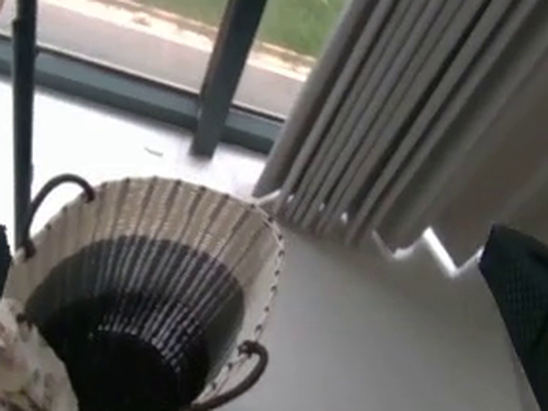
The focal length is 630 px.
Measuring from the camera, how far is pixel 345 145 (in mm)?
1399

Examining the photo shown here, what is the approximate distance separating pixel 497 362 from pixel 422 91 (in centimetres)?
69.1

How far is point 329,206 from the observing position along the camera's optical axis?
152.3cm

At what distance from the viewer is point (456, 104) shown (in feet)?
4.224

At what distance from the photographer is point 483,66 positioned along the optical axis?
122.1cm

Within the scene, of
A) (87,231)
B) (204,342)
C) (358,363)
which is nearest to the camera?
(87,231)

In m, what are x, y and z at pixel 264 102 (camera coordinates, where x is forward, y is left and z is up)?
(1.672, 0.030, 0.265)

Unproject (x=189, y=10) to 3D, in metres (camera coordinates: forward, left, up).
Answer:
(1.518, 0.205, 0.462)

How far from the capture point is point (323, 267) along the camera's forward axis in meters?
1.518

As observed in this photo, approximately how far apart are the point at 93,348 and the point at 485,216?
96.6 cm

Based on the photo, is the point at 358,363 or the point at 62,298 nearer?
the point at 62,298

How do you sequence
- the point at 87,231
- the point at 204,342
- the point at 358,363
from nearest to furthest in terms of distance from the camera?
the point at 87,231
the point at 204,342
the point at 358,363

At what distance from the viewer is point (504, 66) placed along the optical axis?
4.087ft

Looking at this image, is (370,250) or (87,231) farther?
(370,250)

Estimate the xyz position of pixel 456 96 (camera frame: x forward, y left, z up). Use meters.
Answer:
(1.286, -0.349, 0.207)

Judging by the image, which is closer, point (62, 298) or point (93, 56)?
point (62, 298)

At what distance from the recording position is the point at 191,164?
1.611 meters

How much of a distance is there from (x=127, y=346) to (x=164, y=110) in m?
0.683

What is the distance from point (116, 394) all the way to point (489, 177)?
3.130 ft

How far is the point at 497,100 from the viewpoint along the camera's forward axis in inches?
50.61

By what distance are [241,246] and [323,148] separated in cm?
45.2

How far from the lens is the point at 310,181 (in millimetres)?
1484

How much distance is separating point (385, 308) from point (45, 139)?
91.8cm
